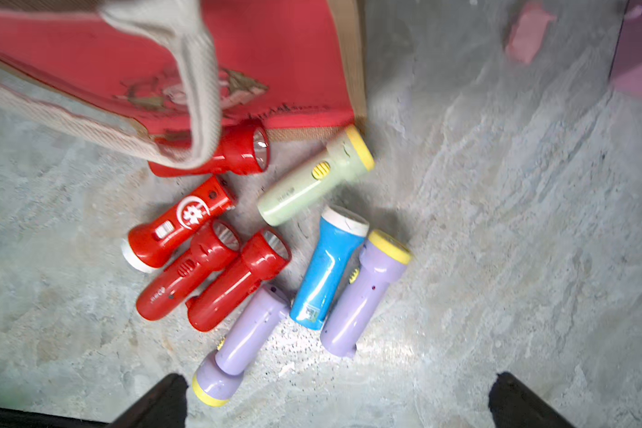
[request] Judging by the image, which way, down or up, should the blue flashlight at 344,227 go to reach the pale green flashlight at 344,161?
[reply] up
[request] The lilac flashlight at 383,256 remains still. In the picture, must the pale green flashlight at 344,161 travel down or up to get to it?
[reply] down
[request] Pretend the robot grabs the lilac flashlight at 383,256 and brings it to the red flashlight at 265,256. Does the gripper carry it left or right in the frame?
[reply] left
[request] Using the red flashlight at 265,256 as the anchor, which vertical direction in the image is the pale green flashlight at 344,161? Answer up or down.
[reply] up
[request] Does a forward translation of 8cm leave the gripper's fingertips short of the point level with the lilac flashlight at 383,256?
[reply] yes
